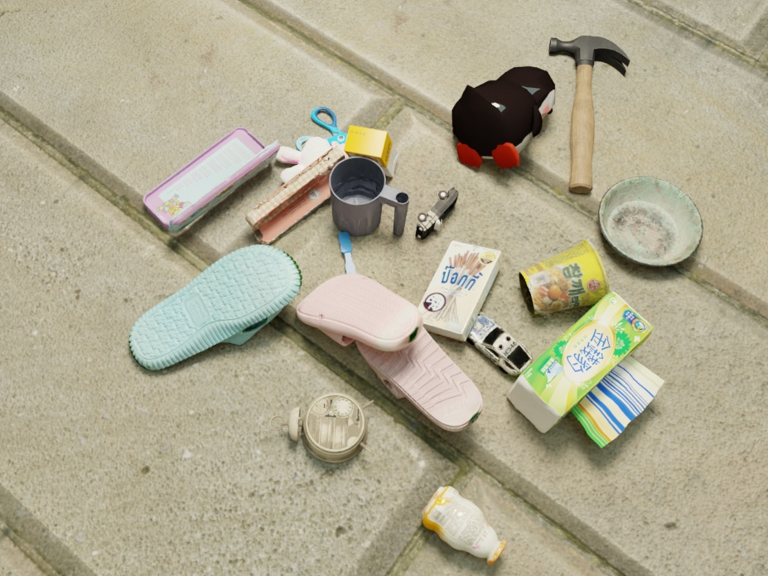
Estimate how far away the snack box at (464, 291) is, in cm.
112.4
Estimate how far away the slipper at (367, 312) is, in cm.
106.4
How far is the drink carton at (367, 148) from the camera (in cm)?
118.3
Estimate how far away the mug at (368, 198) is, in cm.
115.5
